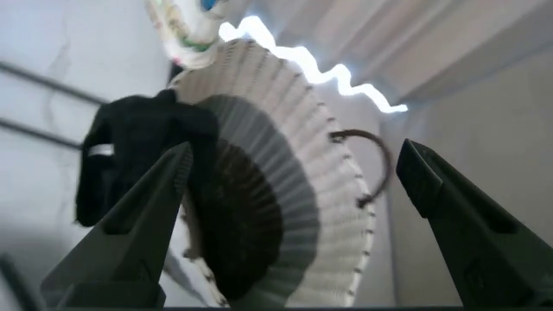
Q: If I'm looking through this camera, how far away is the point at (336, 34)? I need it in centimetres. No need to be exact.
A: Approx. 104 centimetres.
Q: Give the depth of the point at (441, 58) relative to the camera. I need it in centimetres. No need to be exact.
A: Approx. 104 centimetres.
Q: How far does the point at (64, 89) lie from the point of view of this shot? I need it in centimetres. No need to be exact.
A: Approx. 76 centimetres.
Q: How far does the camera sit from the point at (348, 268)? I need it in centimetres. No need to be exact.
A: Approx. 45 centimetres.
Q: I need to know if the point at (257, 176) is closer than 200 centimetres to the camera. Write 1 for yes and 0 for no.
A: 1
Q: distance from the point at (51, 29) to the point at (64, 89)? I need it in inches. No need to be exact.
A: Approx. 8 inches.
